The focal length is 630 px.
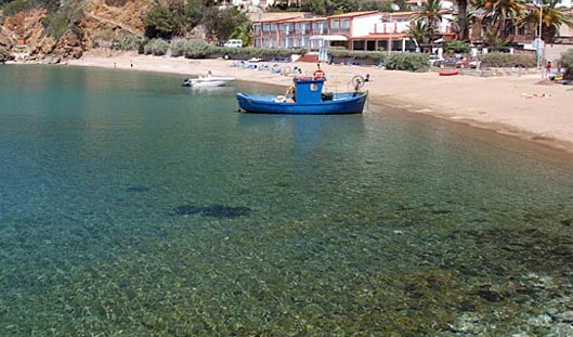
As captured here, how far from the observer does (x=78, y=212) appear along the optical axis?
16.3 metres

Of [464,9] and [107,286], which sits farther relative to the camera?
[464,9]

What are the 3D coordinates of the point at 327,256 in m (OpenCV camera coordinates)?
(0.83, 1.81, 13.34)

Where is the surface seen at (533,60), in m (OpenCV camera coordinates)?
(20.53, -9.14, 54.85)

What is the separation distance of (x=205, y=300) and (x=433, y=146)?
17799 millimetres

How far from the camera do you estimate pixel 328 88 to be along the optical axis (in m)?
49.8

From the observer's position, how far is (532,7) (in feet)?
220

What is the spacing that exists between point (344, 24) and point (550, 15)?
2490cm

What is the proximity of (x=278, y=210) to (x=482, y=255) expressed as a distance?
209 inches

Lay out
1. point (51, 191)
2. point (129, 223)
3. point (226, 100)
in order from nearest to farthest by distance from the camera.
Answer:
point (129, 223), point (51, 191), point (226, 100)

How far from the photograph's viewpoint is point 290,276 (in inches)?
479

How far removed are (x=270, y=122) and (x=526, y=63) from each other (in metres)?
29.1

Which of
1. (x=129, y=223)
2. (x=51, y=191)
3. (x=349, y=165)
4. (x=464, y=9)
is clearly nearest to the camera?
(x=129, y=223)

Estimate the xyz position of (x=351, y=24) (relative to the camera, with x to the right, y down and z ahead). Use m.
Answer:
(7.91, -17.74, 77.80)

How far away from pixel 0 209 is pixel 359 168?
39.6 ft

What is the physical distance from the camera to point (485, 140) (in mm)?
28235

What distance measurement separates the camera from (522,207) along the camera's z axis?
17686 mm

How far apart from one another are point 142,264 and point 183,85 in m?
46.1

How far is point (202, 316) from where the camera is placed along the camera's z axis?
1038 centimetres

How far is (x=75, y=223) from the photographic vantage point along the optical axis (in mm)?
15286

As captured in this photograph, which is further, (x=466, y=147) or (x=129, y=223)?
(x=466, y=147)

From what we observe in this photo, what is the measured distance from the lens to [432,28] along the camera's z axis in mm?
71014

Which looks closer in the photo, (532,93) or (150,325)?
(150,325)
